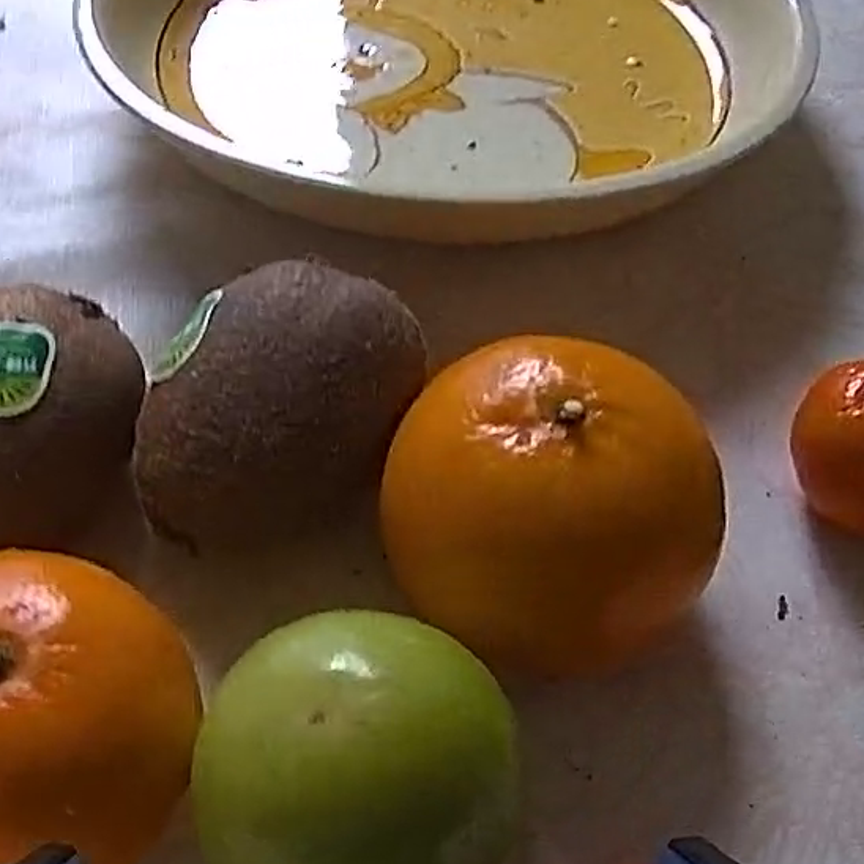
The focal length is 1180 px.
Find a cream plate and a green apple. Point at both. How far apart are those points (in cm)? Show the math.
Cream plate: pixel (390, 33), depth ≈ 31.4 cm
Green apple: pixel (355, 759), depth ≈ 16.3 cm
Gap across the image ≈ 18.6 cm
Depth gap = 31.4 - 16.3 = 15.1 cm
Distance = sqrt(gap across the image^2 + depth gap^2) = sqrt(18.6^2 + 15.1^2) = 24.0 cm
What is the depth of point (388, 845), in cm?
16.4
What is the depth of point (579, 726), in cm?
21.8
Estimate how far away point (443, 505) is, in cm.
19.6
